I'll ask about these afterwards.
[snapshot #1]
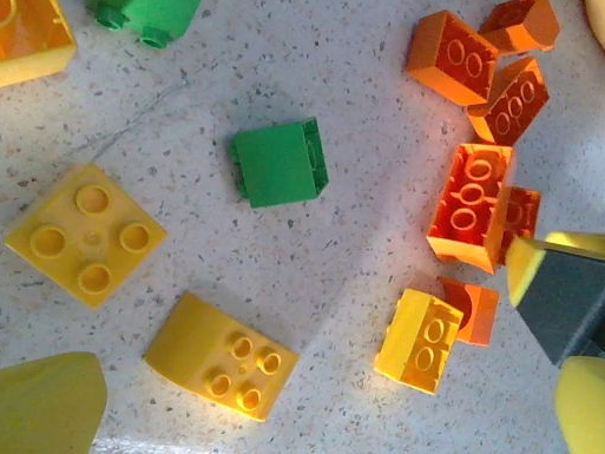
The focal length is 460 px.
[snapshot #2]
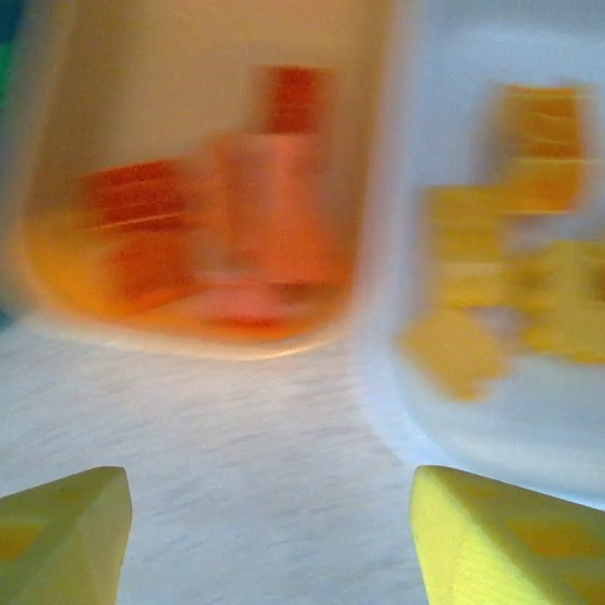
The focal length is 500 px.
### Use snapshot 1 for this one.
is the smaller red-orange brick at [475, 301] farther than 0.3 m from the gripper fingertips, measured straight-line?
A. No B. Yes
A

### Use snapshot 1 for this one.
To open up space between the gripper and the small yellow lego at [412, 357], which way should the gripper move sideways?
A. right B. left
B

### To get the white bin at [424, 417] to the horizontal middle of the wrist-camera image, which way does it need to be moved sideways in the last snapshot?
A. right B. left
B

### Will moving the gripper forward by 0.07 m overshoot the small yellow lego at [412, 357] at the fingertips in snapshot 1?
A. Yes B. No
B

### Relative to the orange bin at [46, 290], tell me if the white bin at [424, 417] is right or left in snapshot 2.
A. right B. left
A

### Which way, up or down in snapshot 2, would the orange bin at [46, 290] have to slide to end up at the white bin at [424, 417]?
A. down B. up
A

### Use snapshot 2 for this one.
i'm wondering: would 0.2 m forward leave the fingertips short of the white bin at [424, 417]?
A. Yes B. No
B

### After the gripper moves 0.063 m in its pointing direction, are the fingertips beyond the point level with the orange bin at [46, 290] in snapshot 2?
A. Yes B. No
B

